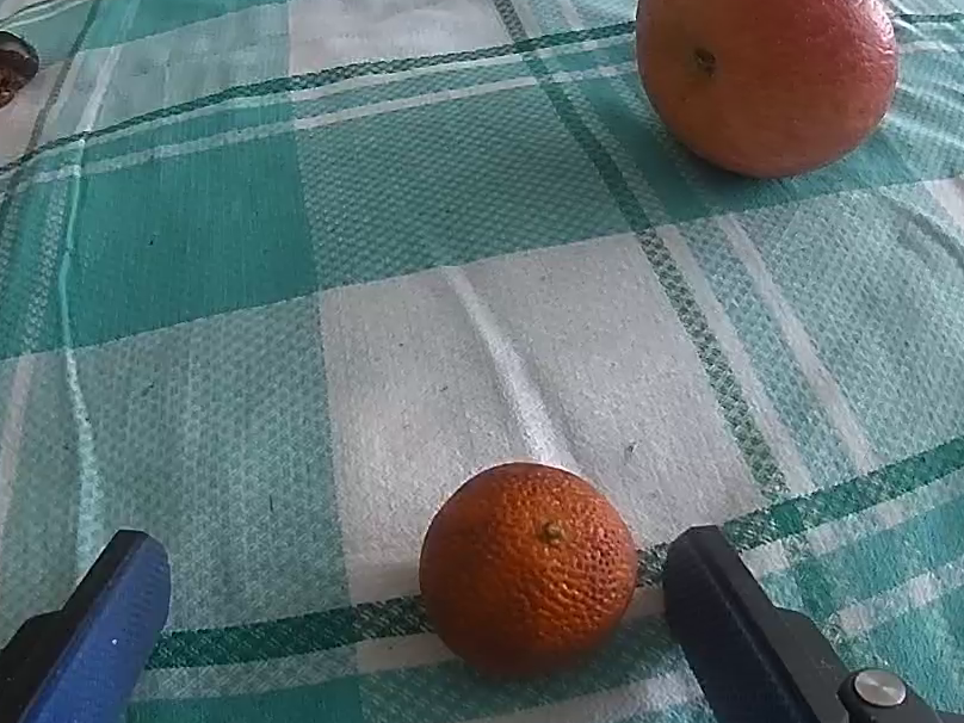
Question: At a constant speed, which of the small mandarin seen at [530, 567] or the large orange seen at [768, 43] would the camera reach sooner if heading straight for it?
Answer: the small mandarin

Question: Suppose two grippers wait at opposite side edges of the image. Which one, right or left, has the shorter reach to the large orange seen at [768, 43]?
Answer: right

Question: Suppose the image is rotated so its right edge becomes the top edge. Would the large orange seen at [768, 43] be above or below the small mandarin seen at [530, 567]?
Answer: above

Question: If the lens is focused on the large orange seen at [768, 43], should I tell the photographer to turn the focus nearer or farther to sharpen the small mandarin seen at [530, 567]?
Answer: nearer

